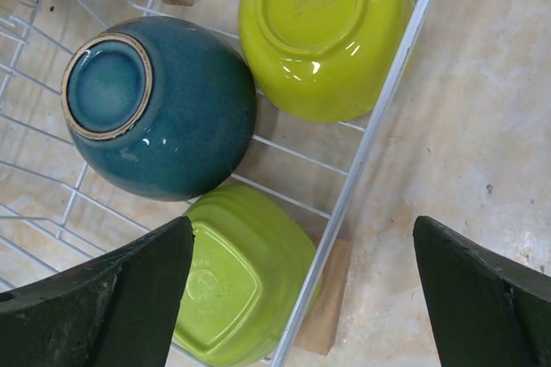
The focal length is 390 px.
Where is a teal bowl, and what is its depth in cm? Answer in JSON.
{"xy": [159, 103], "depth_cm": 20.6}
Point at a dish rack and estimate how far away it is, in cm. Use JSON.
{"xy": [2, 57], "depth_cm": 35.9}
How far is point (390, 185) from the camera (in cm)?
25.9
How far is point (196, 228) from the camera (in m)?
0.208
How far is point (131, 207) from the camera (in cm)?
30.9
